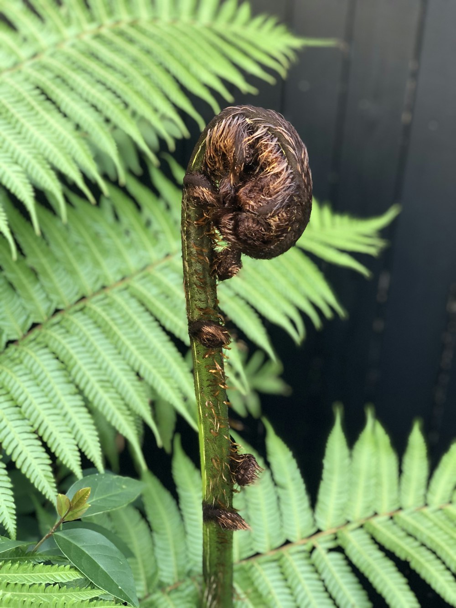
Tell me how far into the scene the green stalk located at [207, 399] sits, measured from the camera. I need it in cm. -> 36.9 centimetres.
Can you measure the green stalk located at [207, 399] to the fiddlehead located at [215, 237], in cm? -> 7.7 centimetres.
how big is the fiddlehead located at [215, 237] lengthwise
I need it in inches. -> 8.6 inches.
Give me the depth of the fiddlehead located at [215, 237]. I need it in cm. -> 35.1 centimetres.
